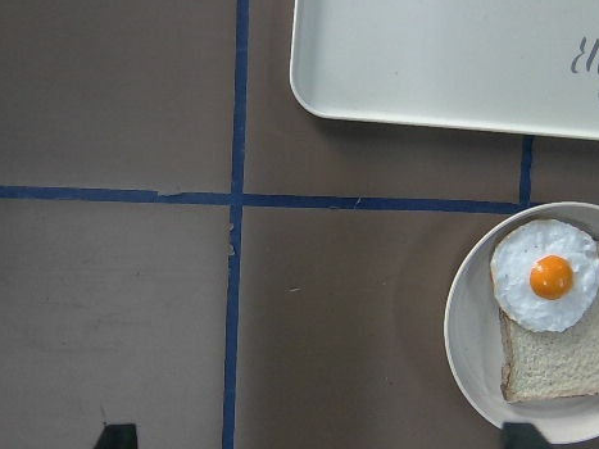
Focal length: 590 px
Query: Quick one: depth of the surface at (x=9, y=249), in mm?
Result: It's roughly 474 millimeters from the lens.
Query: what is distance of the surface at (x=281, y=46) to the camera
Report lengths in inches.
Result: Approximately 18.9 inches.
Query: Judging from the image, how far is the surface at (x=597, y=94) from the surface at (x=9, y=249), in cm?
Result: Around 50.3 centimeters.
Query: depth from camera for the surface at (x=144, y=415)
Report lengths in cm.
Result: I'd estimate 49.5 centimeters.
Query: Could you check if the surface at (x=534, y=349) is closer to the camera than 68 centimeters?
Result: Yep.
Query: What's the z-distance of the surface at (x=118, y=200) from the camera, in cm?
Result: About 47.9 centimeters.
